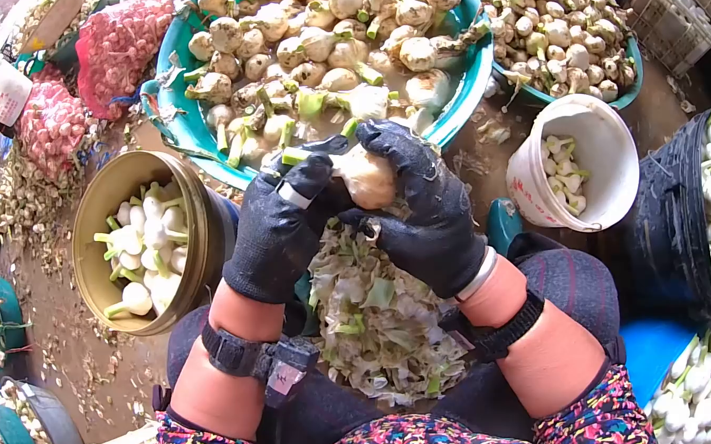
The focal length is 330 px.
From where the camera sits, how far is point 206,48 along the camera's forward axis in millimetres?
473

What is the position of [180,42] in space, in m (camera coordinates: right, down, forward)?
(-0.314, -0.326, 0.464)

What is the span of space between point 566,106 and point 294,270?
0.59 metres

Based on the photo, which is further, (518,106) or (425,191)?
(518,106)

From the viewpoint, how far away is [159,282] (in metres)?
0.46

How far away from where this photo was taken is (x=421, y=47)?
397 mm

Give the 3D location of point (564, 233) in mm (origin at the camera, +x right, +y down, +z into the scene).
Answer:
(539, 41, 710)

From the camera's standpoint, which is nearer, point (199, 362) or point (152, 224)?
point (199, 362)

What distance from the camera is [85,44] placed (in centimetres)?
69.2

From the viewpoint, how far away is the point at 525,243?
547 mm

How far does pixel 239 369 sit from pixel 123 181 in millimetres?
459

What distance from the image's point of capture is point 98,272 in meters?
0.48

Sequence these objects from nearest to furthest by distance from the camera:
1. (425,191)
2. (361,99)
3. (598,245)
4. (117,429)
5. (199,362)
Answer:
1. (425,191)
2. (199,362)
3. (361,99)
4. (598,245)
5. (117,429)

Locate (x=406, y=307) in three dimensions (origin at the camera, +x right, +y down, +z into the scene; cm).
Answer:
(9.0, 14.8, 54.8)

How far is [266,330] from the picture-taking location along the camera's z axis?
261 millimetres

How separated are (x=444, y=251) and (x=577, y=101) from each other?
1.744ft

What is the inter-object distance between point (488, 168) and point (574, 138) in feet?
0.79

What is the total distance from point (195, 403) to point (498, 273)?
281mm

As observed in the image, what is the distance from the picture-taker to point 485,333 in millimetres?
246

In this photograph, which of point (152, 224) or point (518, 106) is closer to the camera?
point (152, 224)

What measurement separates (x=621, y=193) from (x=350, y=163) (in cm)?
61.0

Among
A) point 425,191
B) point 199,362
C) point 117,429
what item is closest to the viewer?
point 425,191

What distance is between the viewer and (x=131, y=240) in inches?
18.46
